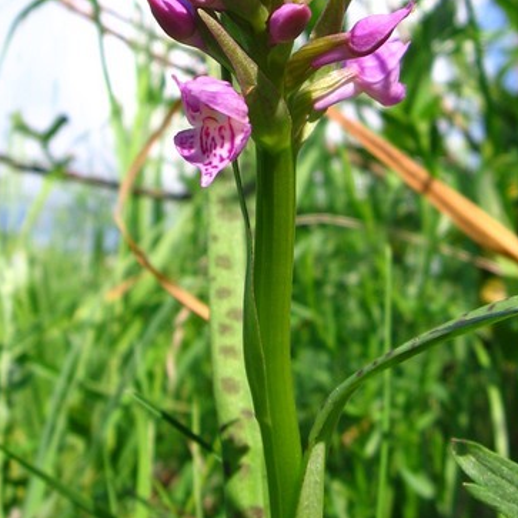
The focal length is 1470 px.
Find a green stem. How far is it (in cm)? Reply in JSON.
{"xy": [276, 341], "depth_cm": 21.5}
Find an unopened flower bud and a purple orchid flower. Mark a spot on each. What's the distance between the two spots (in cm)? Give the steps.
Unopened flower bud: at (174, 16), depth ~ 22.4 cm
Purple orchid flower: at (211, 126), depth ~ 22.9 cm
Gap in the image plane ~ 1.8 cm
Depth gap = 22.9 - 22.4 = 0.5 cm
Straight-line distance = sqrt(gap in the image plane**2 + depth gap**2) = sqrt(1.8**2 + 0.5**2) = 1.9 cm
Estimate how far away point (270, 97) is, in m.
0.22
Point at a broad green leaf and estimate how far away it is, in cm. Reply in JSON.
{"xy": [237, 404], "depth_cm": 24.0}
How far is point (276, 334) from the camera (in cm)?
21.5
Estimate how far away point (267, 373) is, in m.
0.21
